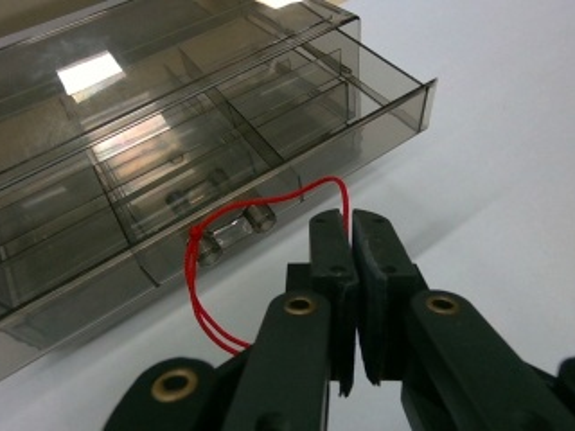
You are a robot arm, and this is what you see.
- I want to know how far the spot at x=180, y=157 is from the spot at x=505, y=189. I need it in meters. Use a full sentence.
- The vector from the spot at x=180, y=157 to the spot at x=505, y=189 has a length of 0.208 metres.
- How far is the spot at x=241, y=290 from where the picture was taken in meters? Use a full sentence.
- Measured from the camera, the spot at x=241, y=290 is 0.236 metres away.
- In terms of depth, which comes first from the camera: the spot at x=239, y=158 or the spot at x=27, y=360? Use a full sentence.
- Between the spot at x=239, y=158 and the spot at x=27, y=360, the one that comes first in depth is the spot at x=27, y=360.
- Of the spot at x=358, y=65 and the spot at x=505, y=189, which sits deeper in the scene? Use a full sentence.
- Of the pair the spot at x=358, y=65 and the spot at x=505, y=189, the one farther out is the spot at x=505, y=189.
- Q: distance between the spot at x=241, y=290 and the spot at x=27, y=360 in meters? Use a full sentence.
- The actual distance between the spot at x=241, y=290 and the spot at x=27, y=360 is close to 0.111 metres.
